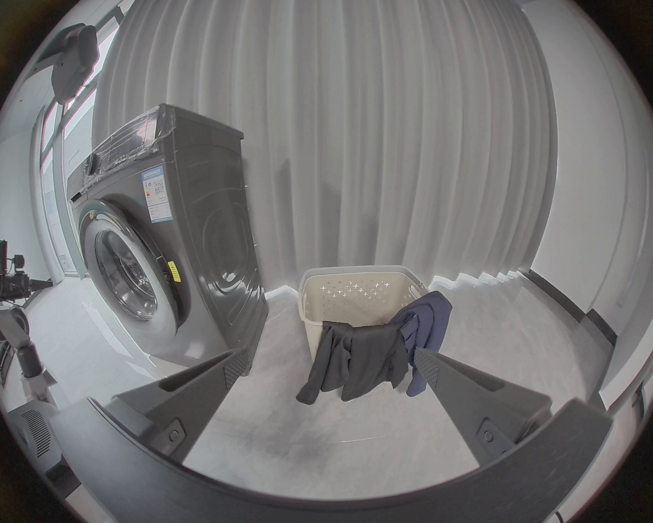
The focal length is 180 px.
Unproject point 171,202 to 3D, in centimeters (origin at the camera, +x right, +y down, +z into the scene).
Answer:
(-31.2, -11.8, 27.6)

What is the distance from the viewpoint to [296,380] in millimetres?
590

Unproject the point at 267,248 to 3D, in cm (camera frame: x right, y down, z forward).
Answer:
(-32.4, -7.1, 94.0)

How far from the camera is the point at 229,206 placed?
0.513m

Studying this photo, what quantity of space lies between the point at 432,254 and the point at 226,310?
3.562ft

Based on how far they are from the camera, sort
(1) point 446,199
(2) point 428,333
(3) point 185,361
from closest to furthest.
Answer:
(2) point 428,333
(3) point 185,361
(1) point 446,199

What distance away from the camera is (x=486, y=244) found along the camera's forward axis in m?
0.977

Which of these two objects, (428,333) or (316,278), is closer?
(428,333)

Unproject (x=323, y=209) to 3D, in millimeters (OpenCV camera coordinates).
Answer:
(-15, -269, 902)

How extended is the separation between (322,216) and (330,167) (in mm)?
256

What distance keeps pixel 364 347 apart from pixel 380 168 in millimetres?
744

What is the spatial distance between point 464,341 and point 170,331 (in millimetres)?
1175

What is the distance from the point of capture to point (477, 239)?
97.1cm

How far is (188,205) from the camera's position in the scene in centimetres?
32.4

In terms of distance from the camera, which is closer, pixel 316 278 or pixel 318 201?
pixel 316 278

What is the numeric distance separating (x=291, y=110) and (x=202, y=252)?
676 millimetres

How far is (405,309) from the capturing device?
18.71 inches

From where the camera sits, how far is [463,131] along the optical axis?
65.0 centimetres

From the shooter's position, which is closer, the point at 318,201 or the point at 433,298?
the point at 433,298

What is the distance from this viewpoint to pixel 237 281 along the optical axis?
57.2 centimetres

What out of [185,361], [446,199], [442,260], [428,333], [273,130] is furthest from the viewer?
[442,260]

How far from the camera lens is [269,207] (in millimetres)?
869

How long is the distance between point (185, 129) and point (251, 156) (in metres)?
0.482
